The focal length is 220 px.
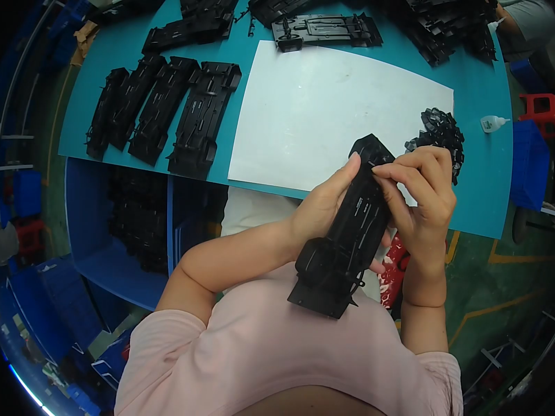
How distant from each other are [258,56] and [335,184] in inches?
10.69

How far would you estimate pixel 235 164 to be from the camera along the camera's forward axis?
31.5cm

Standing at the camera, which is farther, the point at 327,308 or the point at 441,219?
the point at 327,308

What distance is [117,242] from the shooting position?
0.870 meters

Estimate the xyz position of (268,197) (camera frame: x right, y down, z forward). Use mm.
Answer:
(-17, -19, 399)

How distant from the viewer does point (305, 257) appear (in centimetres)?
19.3

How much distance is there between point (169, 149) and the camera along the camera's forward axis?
315mm

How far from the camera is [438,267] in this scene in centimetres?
19.1

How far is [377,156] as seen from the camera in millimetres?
203

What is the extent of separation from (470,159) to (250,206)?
457 mm

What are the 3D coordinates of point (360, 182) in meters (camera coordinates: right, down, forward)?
(0.081, -0.025, 0.198)

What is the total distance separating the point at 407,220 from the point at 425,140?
0.202 metres

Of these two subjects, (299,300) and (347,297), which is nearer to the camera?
(299,300)

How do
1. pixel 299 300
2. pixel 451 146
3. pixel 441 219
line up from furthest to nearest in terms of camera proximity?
pixel 451 146 > pixel 299 300 > pixel 441 219

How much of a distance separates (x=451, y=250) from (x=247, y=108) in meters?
1.483

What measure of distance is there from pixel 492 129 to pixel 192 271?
606 millimetres

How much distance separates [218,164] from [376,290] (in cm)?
41.4

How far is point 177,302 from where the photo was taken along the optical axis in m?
0.241

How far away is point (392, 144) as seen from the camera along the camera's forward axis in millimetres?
300

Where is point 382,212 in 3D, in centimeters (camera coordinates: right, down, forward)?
(11.2, 0.6, 21.0)

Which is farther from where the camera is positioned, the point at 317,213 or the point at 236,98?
the point at 236,98

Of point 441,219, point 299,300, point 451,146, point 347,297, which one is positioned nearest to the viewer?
point 441,219

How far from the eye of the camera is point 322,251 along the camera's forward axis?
18.9 centimetres
